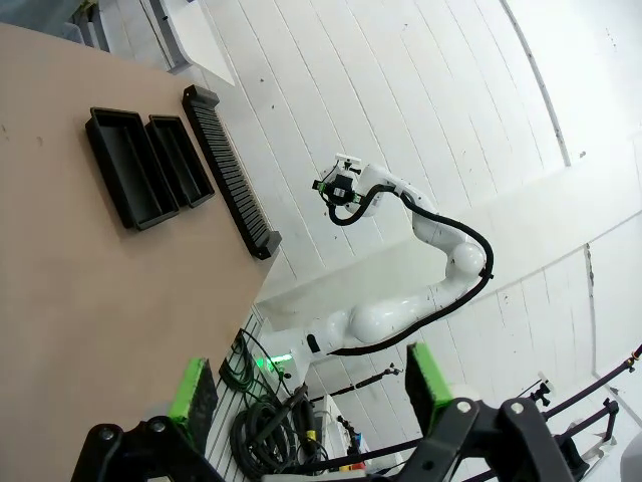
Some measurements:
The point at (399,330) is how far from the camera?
Seen from the camera, the point at (399,330) lies at a depth of 998 millimeters.
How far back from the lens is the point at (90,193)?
In this image, the depth of the point at (90,193) is roughly 398 millimeters.
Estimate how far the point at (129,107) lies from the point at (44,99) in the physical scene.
The distance from the point at (44,99) to the point at (129,107) is 226 millimeters.
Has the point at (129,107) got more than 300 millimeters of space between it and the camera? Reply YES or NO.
YES.
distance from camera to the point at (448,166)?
Looking through the camera, the point at (448,166) is about 1991 millimeters away.
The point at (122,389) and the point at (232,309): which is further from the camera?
Checking the point at (122,389) against the point at (232,309), the farther from the camera turns out to be the point at (232,309).
